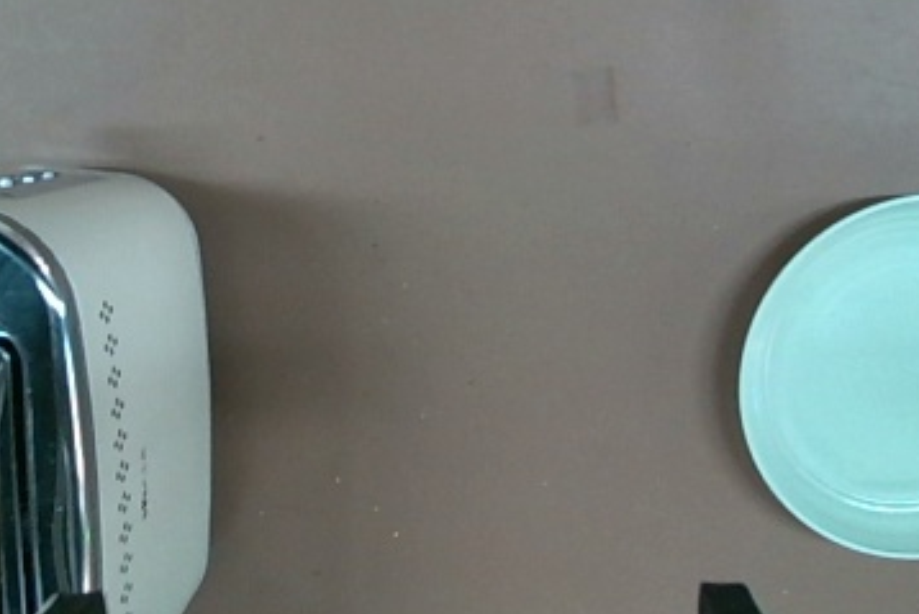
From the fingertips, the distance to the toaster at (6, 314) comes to 249 mm.
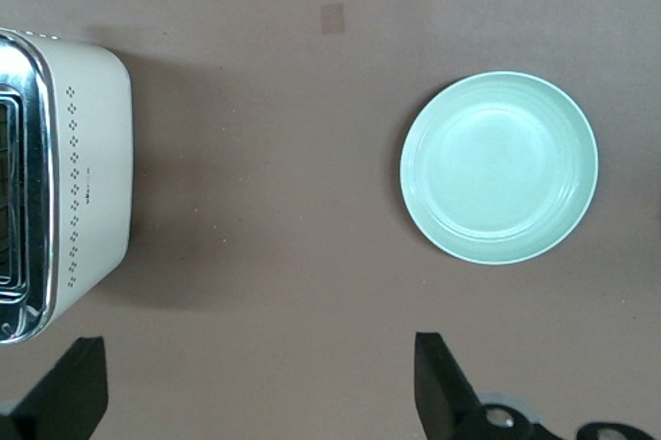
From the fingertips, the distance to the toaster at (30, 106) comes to 299 mm.
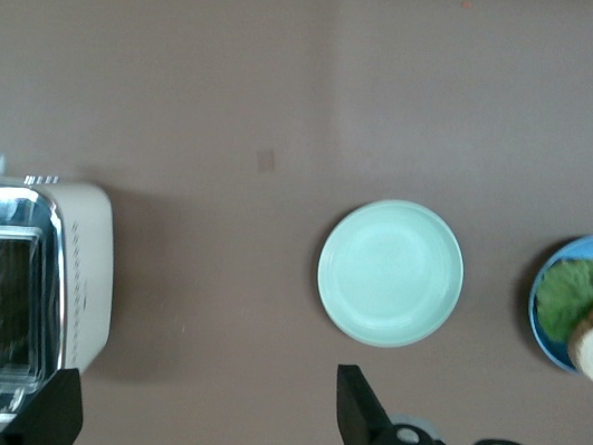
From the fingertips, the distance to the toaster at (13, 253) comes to 342 mm.
